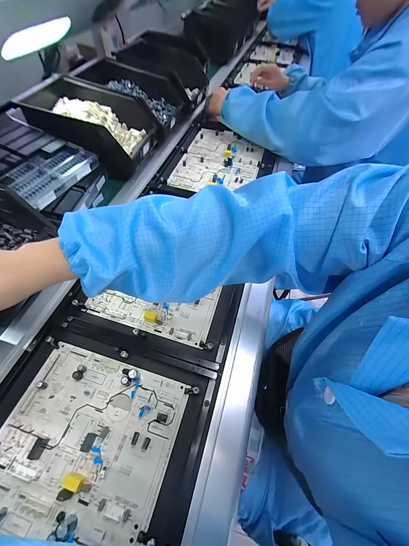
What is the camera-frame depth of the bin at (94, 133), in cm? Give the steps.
Opposite edges: (15, 101), (132, 175)
Actual size across the line of sight ≈ 30.4 cm
Size in the image = √((132 − 15)² + (175 − 101)²) = 138 px
Focal length ≈ 240 px
Depth = focal length × actual size ÷ size in the image = 240 × 30.4 ÷ 138 = 52.9 cm
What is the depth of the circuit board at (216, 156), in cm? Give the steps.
Opposite edges: (172, 170), (258, 170)
Actual size across the line of sight ≈ 22.6 cm
Size in the image = 258 − 172 = 86 px
Depth = focal length × actual size ÷ size in the image = 240 × 22.6 ÷ 86 = 63.1 cm
